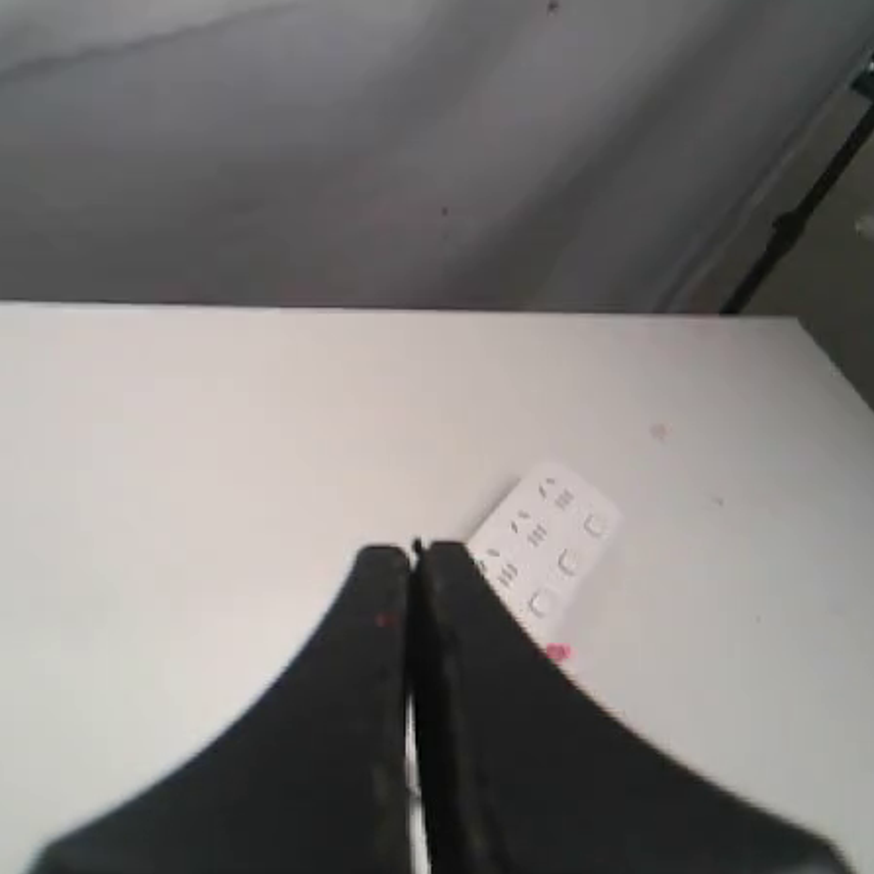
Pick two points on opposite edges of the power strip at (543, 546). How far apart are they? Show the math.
True size ~ 7.3 cm
Opposite edges: (497, 507), (582, 579)
Size in pixels = sqrt((582 - 497)**2 + (579 - 507)**2) = 111 px
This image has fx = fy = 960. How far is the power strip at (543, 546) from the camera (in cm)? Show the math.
Distance from the camera = focal length * true size / size in pixels = 960 * 7.3 / 111 = 63.1 cm
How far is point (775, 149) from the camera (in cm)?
141.6
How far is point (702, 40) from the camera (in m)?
1.188
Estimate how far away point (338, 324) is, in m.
0.783
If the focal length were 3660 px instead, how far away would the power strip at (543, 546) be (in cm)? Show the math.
Distance from the camera = focal length * true size / size in pixels = 3660 * 7.3 / 111 = 240.7 cm
